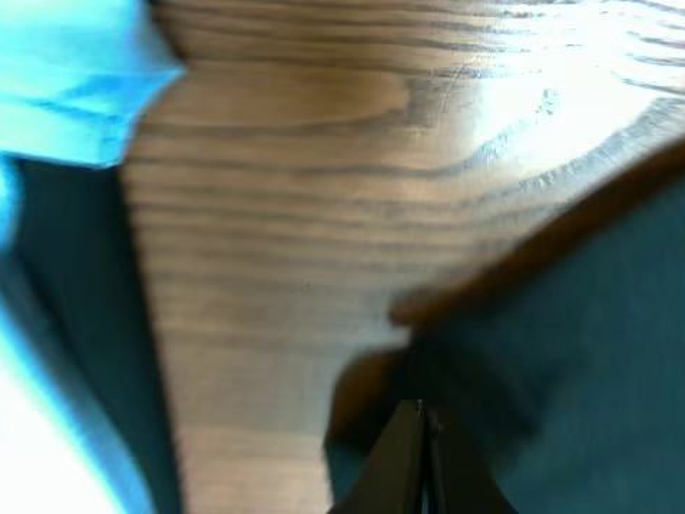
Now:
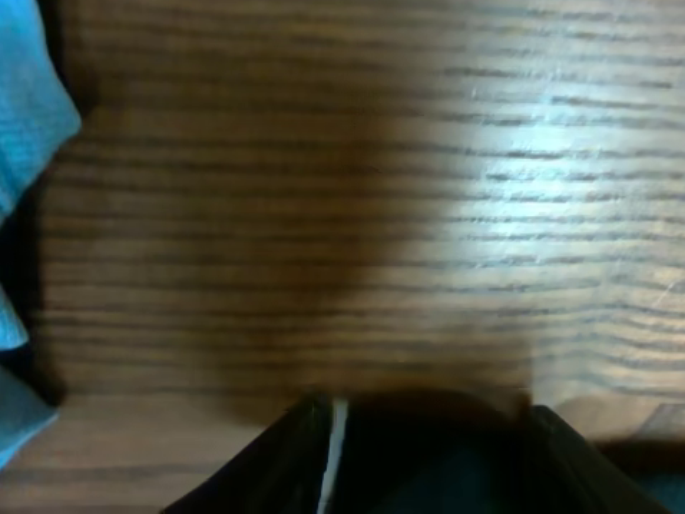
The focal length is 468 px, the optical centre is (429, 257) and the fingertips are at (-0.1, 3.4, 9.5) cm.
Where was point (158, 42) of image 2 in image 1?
out of view
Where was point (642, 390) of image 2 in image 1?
[644, 83]
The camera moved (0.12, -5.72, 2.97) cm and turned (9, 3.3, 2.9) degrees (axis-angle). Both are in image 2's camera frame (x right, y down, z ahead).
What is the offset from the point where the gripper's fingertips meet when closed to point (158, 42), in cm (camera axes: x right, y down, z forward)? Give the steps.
In image 1: out of view, so can't triangulate
Depth ≈ 8.0 cm
Right of the camera = (x - centre x) × depth / focal length = (158 - 429) × 8.0 / 468 = -4.6 cm
Down from the camera = (y - centre y) × depth / focal length = (42 - 257) × 8.0 / 468 = -3.7 cm
From the fingertips = (right, down, depth) - fingertips = (-4.6, -3.7, 8.0) - (-0.1, 3.4, 9.5) = (-4.5, -7.1, -1.5) cm
Between the fingers? no
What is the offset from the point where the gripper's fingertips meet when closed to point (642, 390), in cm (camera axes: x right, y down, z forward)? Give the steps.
In image 1: (644, 83)
Lens distortion: small
Without the rotation = (644, 83) rotated by (-9, -3.3, -2.9) degrees = (597, 157)
Parallax in y = 157 - 390 = -233 px
Pixels from centre = 157 - 257 = -100 px
Depth = (focal length × move down - pixels from centre × move ahead) / parallax = (468 × (-5.72) - (-100) × 2.97) / (-233) = (-2676.96 - (-297)) / (-233) = -2379.96 / (-233) = 10.2 cm
Right of the camera = (x - centre x) × depth / focal length = (642 - 429) × 10.2 / 468 = 4.6 cm
Down from the camera = (y - centre y) × depth / focal length = (390 - 257) × 10.2 / 468 = 2.9 cm
From the fingertips = (right, down, depth) - fingertips = (4.6, 2.9, 10.2) - (-0.1, 3.4, 9.5) = (4.7, -0.5, 0.7) cm
Between the fingers? maybe
